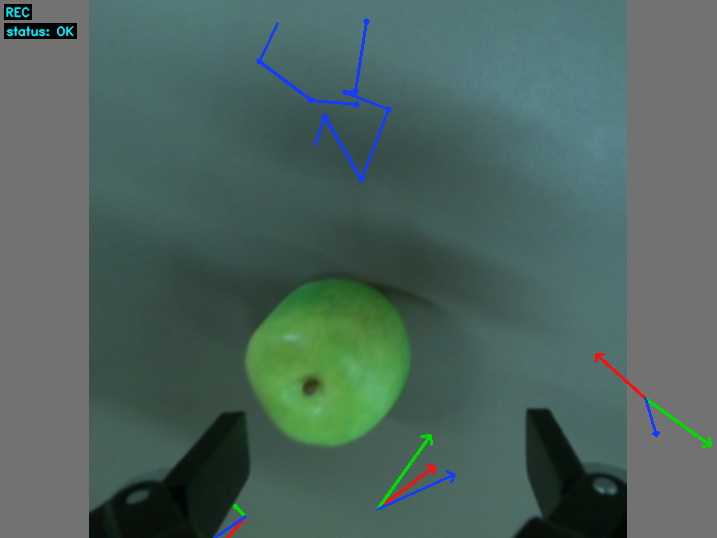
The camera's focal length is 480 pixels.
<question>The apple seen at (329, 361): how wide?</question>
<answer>A grasp on the apple seen at (329, 361) requires a jaw opening of about 80 mm.</answer>
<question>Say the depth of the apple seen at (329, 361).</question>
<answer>The depth at the apple seen at (329, 361) is 207 mm.</answer>
